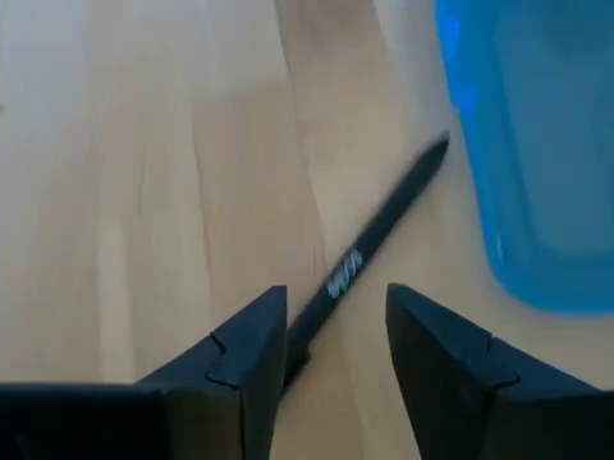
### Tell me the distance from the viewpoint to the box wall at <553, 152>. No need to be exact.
17 centimeters.

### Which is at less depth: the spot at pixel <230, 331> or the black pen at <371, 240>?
I'd say the spot at pixel <230, 331>.

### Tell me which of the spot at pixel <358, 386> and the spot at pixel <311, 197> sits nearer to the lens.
That would be the spot at pixel <358, 386>.

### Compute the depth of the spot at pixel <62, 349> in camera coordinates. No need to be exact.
Looks like 16 centimeters.

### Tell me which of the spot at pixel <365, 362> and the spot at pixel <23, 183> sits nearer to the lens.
Going with the spot at pixel <365, 362>.

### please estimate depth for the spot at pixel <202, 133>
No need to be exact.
It's roughly 19 centimeters from the lens.

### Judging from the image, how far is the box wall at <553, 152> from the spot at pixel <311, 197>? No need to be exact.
Somewhere around 10 centimeters.

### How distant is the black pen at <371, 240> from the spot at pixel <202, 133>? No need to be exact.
roughly 9 centimeters

